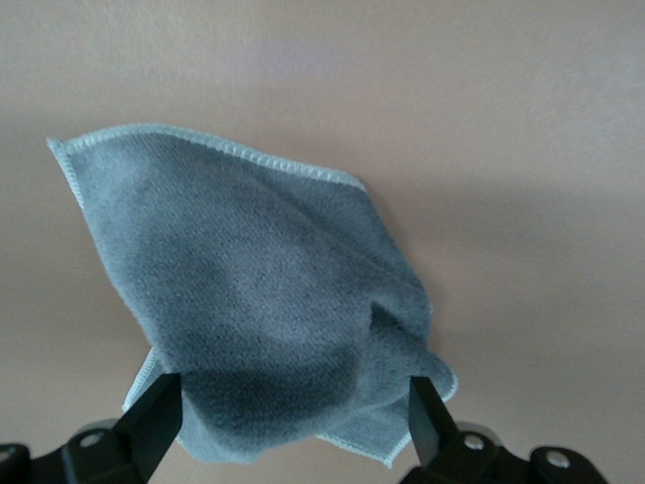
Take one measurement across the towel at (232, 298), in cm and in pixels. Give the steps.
True size ≈ 12.2 cm
Edges: (141, 325), (399, 251)
Apparent size = √((399 - 141)² + (325 - 251)²) = 268 px
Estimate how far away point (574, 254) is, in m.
0.205
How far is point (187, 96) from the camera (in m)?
0.183
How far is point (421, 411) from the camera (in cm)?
12.7
